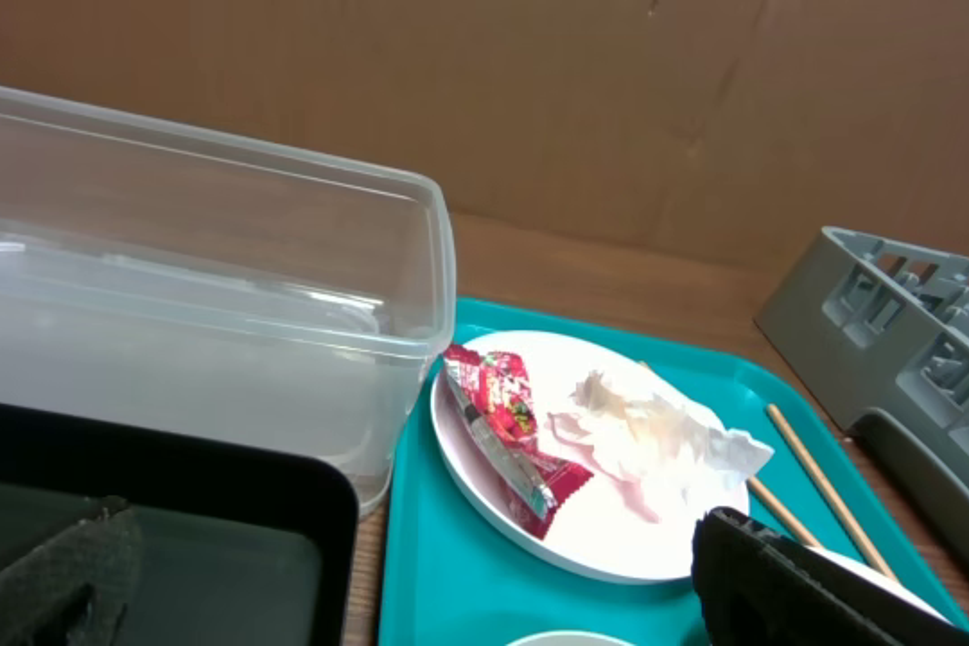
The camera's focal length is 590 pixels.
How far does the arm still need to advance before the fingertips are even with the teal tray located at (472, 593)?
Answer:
Roughly 4.4 inches.
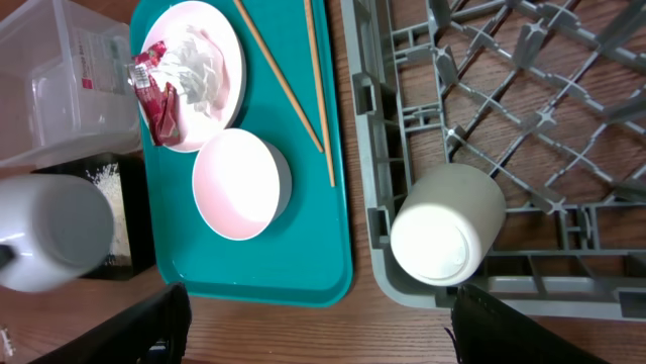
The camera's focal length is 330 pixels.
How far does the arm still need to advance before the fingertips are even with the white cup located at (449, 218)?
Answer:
Roughly 3.8 inches.
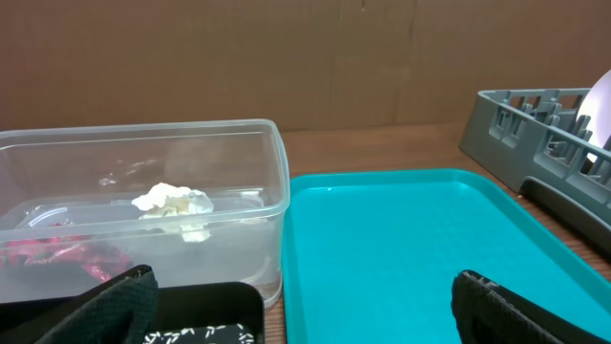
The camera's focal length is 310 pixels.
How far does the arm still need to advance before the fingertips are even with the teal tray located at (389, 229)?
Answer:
Roughly 9.0 inches.
